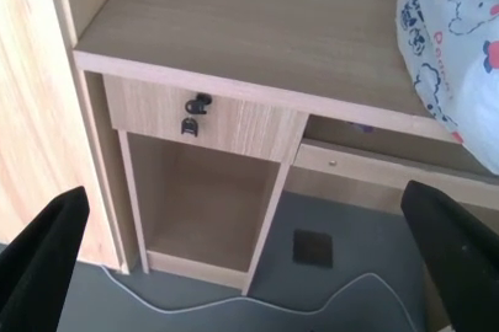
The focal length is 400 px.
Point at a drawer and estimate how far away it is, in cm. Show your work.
Location: (245, 128)
Opposite edges: (109, 101), (300, 139)
Size in pixels = √((300 − 109)² + (139 − 101)²) = 195 px
Physical size ≈ 27.1 cm
Distance from the camera = focal length × physical size ÷ size in pixels = 400 × 27.1 ÷ 195 = 55.6 cm
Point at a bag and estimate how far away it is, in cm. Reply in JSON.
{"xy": [492, 70], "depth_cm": 37.4}
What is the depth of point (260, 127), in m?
0.548
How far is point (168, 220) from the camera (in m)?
1.008
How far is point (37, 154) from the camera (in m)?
0.683
